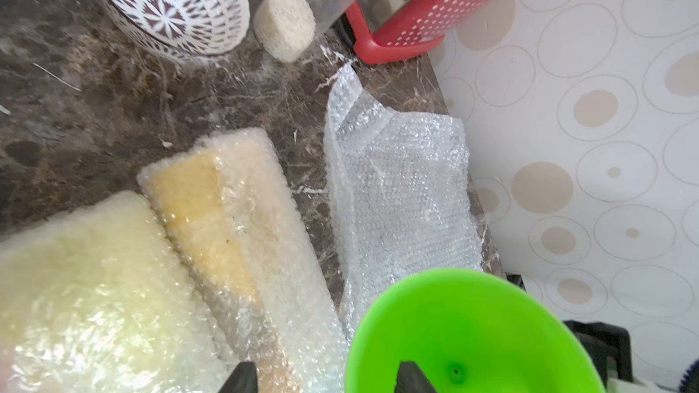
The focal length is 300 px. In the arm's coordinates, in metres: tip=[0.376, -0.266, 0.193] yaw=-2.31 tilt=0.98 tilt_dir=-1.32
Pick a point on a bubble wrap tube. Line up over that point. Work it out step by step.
Bubble wrap tube: pixel (68, 323)
Where the gripper would land: (211, 345)
Gap right in the image: about -0.067 m
Gap up in the image: about 0.013 m
Image right, in the arm's axes = (cos(yaw), sin(yaw)) = (cos(-2.31), sin(-2.31)) = (-0.674, -0.739)
Image up, in the arm's axes = (-sin(yaw), cos(yaw)) = (0.739, -0.674)
Move = gap right * image right + gap up * image up = -0.067 * (-0.674, -0.739) + 0.013 * (0.739, -0.674) = (0.055, 0.041) m
New position = tip + move = (0.376, -0.266) + (0.055, 0.041) = (0.431, -0.225) m
Length of the move = sqrt(0.055^2 + 0.041^2) = 0.069 m
Lined up before the move (within 0.02 m)? 0.069 >= 0.02, so no
